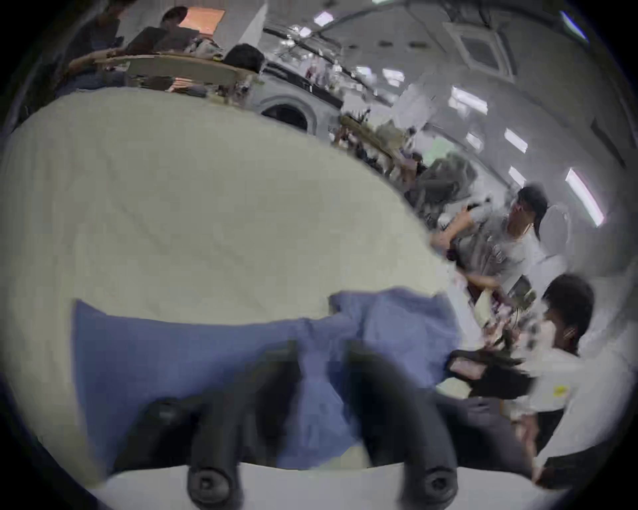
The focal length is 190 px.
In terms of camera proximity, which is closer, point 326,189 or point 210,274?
point 210,274

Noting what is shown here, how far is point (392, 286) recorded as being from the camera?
0.315 meters

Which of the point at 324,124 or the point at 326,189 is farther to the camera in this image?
the point at 324,124

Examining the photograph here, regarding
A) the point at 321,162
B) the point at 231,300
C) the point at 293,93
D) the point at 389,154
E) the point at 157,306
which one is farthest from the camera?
the point at 389,154

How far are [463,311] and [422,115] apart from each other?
7.132 m

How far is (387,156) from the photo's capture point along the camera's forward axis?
1.394 meters

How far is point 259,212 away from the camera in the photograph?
23.8 centimetres

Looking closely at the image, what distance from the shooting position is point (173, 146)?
0.716 ft

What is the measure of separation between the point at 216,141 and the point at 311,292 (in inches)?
13.88

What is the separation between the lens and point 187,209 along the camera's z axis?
0.171 m

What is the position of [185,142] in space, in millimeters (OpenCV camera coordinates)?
(-238, -202, 243)

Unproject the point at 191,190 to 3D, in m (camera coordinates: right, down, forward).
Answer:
(-0.157, -0.080, 0.189)

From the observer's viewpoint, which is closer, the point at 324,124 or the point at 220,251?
the point at 220,251

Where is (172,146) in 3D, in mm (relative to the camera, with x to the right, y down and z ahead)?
(-244, -181, 217)

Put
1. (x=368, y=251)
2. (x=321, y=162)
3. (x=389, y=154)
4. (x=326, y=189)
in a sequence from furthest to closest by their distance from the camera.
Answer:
(x=389, y=154) → (x=321, y=162) → (x=326, y=189) → (x=368, y=251)

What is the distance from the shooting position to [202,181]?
21.0 cm

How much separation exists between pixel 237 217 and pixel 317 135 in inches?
47.89

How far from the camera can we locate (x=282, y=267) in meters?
0.202

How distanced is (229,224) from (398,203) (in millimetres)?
905

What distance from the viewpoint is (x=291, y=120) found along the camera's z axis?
101.3cm

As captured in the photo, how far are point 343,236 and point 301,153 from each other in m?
0.367

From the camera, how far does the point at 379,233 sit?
438 millimetres

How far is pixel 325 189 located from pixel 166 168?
0.333m
